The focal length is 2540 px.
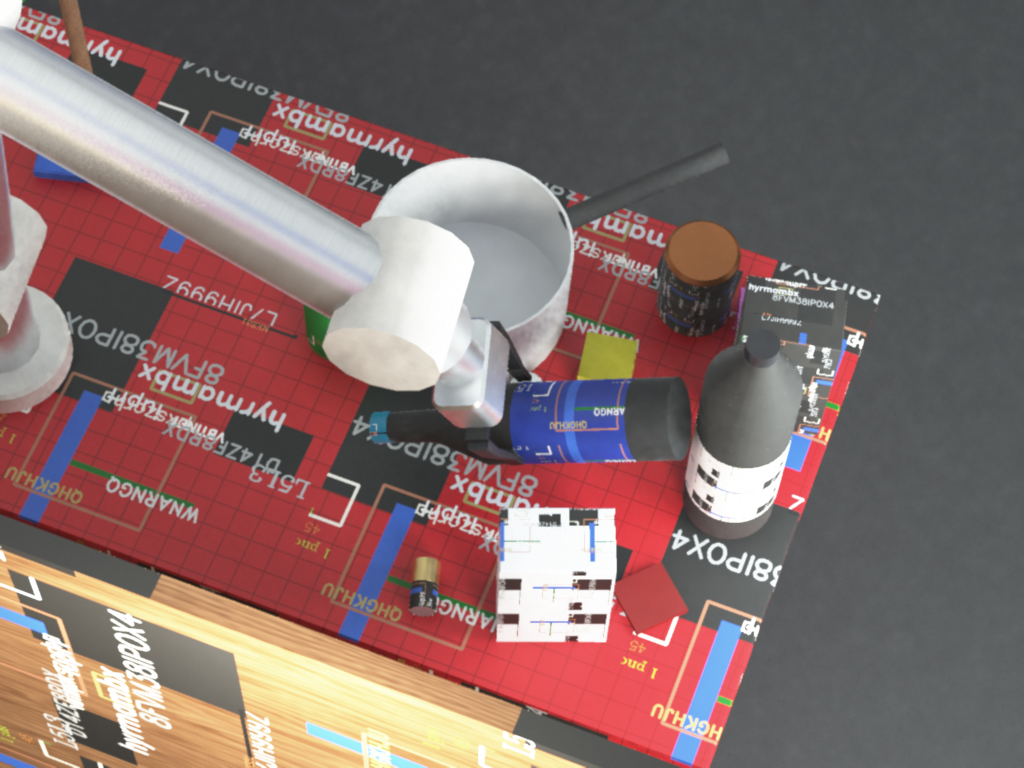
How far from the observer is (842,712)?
299.1 cm

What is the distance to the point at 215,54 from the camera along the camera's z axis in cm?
340.2

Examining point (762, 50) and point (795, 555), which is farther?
point (762, 50)

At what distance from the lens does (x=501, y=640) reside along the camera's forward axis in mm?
2375

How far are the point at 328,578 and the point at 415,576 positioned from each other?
0.281ft

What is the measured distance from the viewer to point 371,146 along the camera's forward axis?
2.628 metres

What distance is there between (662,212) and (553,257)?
778mm

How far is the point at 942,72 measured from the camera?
341.5 centimetres

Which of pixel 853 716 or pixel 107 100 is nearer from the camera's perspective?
pixel 107 100

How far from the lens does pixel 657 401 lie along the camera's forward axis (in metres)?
2.275

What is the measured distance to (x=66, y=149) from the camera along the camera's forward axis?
6.609 feet

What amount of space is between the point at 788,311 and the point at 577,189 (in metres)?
1.001

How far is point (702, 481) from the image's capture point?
2.354m

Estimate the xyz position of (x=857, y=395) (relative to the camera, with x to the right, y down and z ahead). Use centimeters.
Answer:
(43.3, 1.4, 318.6)

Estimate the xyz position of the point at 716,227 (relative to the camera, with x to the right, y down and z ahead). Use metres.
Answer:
(0.198, -0.152, 2.463)

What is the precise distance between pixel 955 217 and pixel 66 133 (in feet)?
5.249

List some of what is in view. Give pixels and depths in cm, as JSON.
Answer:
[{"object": "bottle", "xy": [566, 422], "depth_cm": 230.3}, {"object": "battery", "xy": [424, 586], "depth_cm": 237.4}]

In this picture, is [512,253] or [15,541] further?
[512,253]
